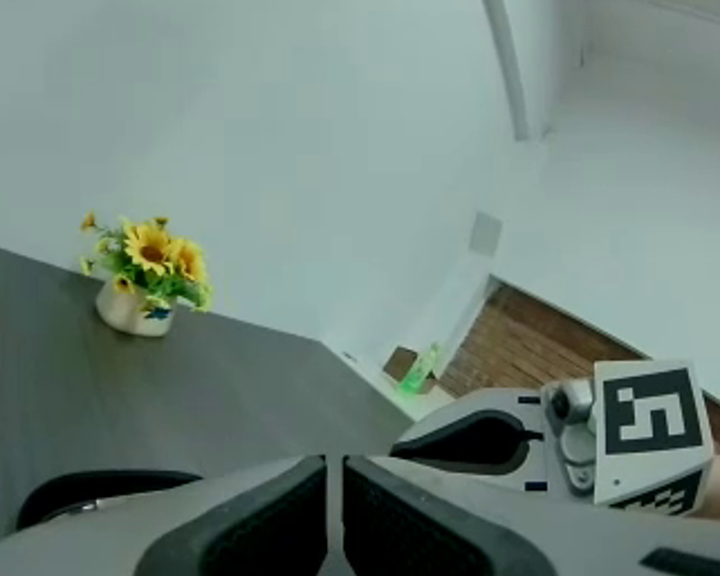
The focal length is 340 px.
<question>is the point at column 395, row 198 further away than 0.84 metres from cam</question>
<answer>Yes</answer>
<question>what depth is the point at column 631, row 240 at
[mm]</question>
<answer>Roughly 1459 millimetres</answer>
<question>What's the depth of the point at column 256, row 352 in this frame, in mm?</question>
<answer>Roughly 718 millimetres</answer>
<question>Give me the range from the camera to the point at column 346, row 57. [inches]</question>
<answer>Roughly 28.2 inches</answer>
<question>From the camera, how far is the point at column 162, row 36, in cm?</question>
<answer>Roughly 43.2 centimetres</answer>
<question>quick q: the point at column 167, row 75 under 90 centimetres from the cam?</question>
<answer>Yes</answer>
